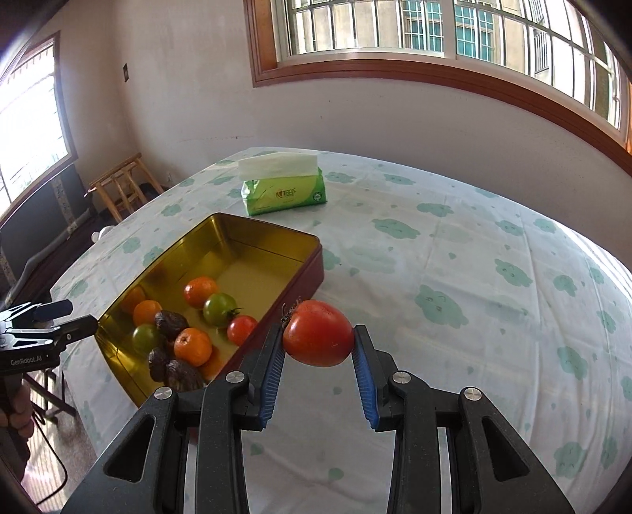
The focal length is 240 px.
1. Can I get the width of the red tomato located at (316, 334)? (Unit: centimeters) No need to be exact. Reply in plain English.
To grasp the red tomato located at (316, 334), the gripper must open about 3 cm.
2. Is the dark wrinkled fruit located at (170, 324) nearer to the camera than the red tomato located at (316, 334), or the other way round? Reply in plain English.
Between the red tomato located at (316, 334) and the dark wrinkled fruit located at (170, 324), the one closer to the camera is the red tomato.
